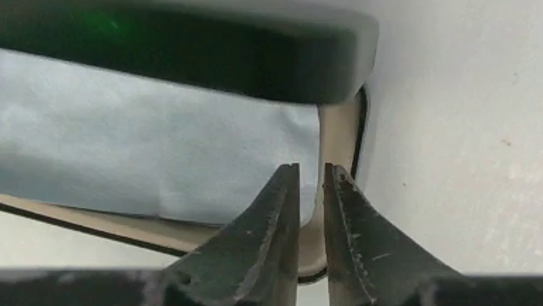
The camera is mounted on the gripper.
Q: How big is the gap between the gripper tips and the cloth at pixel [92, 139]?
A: 8.6 cm
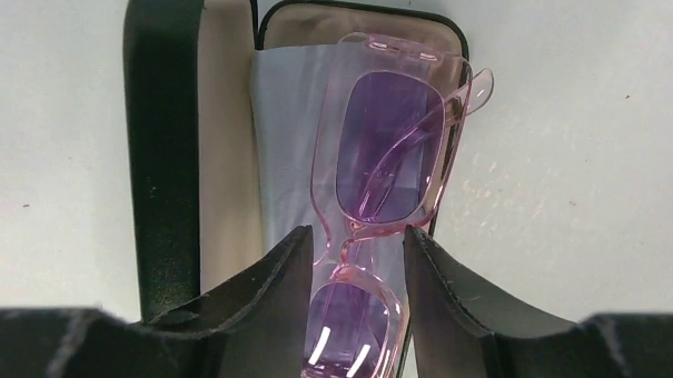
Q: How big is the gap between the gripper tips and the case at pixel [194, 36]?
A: 8.8 cm
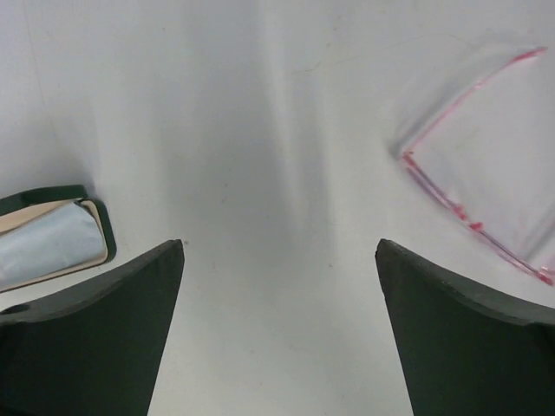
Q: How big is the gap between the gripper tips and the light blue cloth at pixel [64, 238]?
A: 31.4 cm
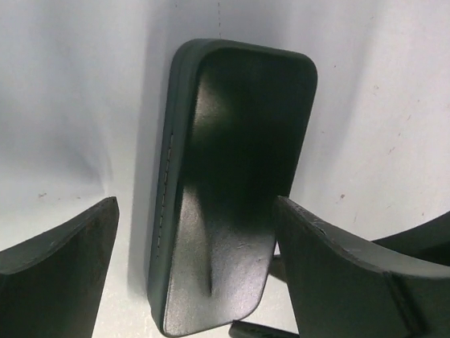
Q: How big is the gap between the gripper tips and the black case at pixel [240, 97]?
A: 5.1 cm
